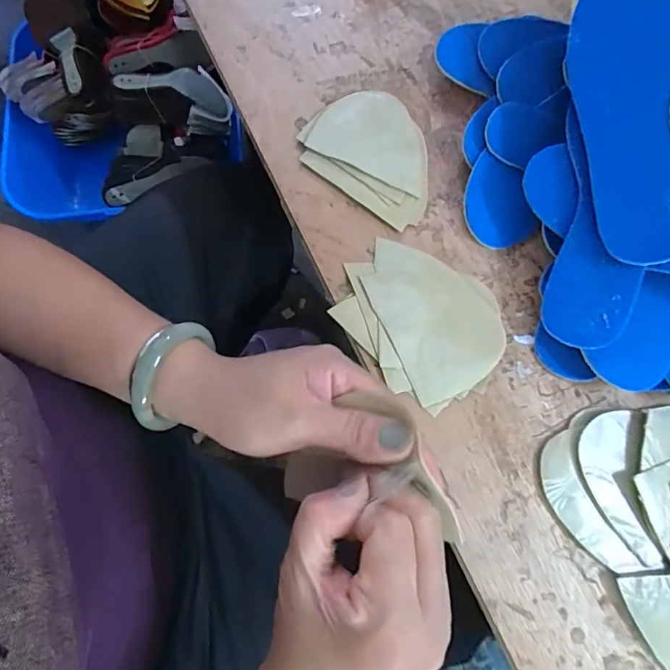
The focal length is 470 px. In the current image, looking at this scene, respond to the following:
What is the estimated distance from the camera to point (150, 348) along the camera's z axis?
0.283 metres

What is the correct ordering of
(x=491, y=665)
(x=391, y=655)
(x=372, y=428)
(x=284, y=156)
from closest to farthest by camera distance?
1. (x=391, y=655)
2. (x=372, y=428)
3. (x=284, y=156)
4. (x=491, y=665)

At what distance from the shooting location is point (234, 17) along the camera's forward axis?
0.420 metres

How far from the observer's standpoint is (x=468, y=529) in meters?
0.339

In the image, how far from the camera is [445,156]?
412 millimetres

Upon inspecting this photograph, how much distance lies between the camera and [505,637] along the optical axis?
1.079 ft

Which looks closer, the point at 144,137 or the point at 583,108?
the point at 583,108

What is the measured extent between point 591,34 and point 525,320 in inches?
8.34

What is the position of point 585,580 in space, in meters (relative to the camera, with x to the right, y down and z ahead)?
(0.157, 0.154, 0.346)

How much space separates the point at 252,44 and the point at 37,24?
1.071 metres

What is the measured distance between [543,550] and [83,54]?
4.096 feet

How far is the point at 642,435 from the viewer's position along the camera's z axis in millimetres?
356

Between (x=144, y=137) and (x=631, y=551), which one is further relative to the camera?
(x=144, y=137)

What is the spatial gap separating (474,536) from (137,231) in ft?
1.433

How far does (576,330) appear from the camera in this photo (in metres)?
0.358

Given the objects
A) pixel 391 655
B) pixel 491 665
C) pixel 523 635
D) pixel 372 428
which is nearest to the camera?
pixel 391 655

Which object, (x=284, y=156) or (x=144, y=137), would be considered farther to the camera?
(x=144, y=137)

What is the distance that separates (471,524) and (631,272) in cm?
20.1

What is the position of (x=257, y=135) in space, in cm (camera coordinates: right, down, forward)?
(-6.9, -17.5, 39.0)

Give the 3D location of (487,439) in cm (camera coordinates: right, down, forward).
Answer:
(10.3, 7.0, 35.8)

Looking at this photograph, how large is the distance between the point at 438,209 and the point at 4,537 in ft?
1.174

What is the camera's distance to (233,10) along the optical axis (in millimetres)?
422

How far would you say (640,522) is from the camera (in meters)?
0.349
